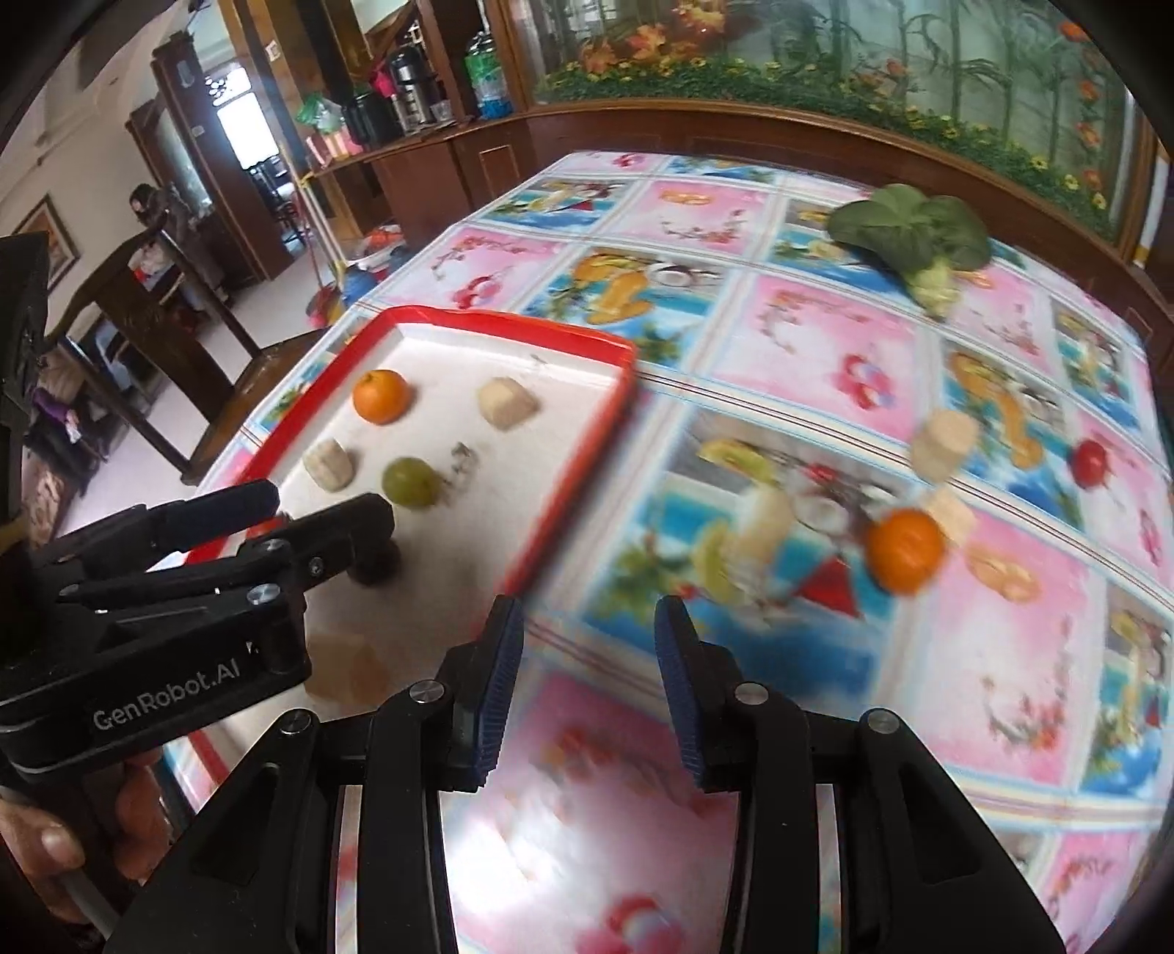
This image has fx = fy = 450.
Someone says the beige chunk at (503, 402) is nearer to the camera than the orange at (907, 544). Are they right?
No.

Which direction, right or left from the camera's perspective, does the beige chunk travel if someone pushes it directly toward the orange at (907, 544)?
Right.

Would the left-right distance between the orange at (907, 544) and the beige chunk start shrinking if the orange at (907, 544) rolled toward the left of the picture?
Yes.

Should the photographer's focus distance for the beige chunk be set nearer or farther compared with that for the orange at (907, 544)?
Farther.

